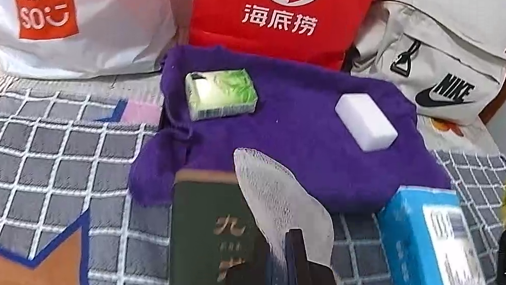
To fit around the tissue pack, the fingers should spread 0.079 m.
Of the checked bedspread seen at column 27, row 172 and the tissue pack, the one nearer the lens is the checked bedspread.
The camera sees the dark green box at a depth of 0.198 m.
